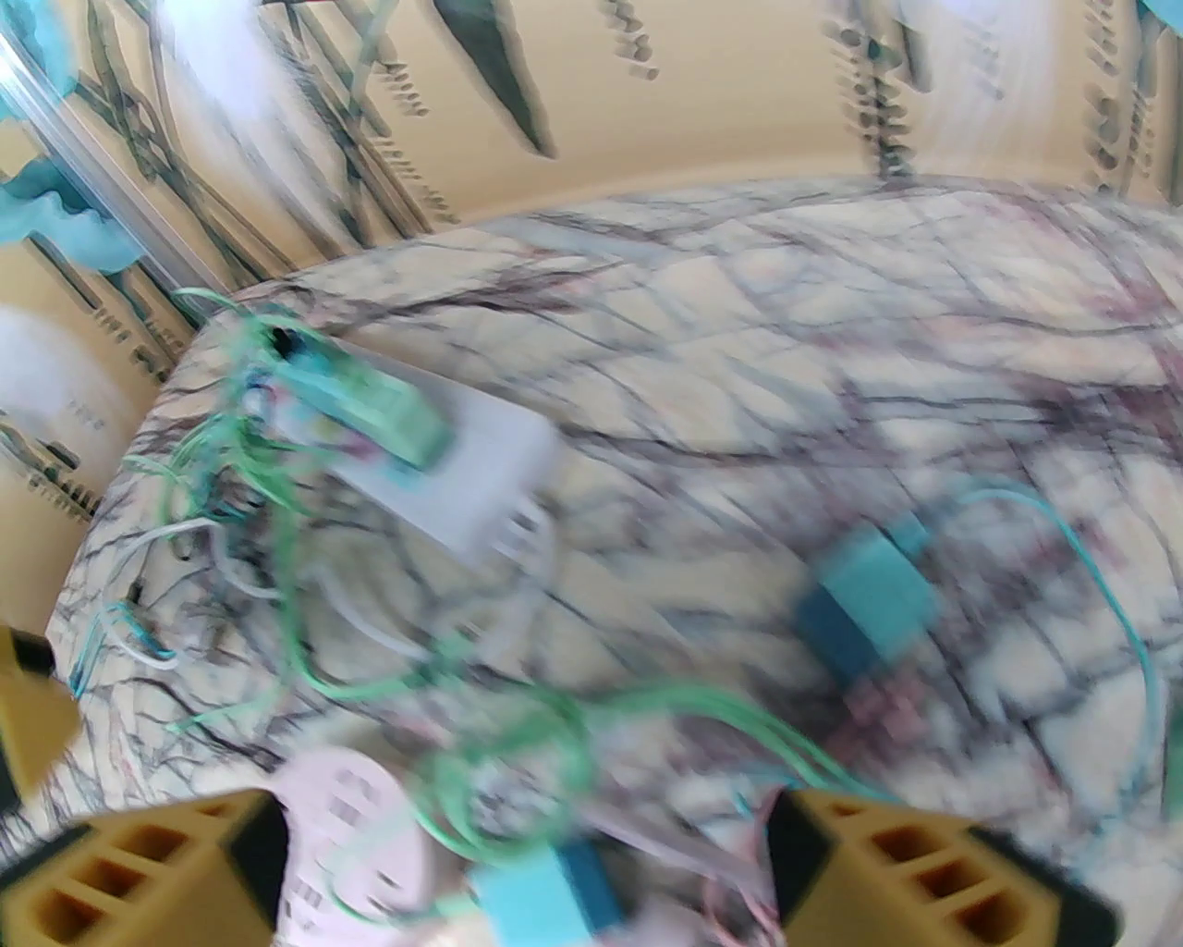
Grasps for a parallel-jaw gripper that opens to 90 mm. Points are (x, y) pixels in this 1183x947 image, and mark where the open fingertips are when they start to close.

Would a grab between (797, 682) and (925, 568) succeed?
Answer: Yes

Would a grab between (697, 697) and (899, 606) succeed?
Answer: No

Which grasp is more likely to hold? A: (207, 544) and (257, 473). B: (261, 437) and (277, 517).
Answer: B

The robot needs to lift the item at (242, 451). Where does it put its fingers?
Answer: [[249, 491], [289, 437]]

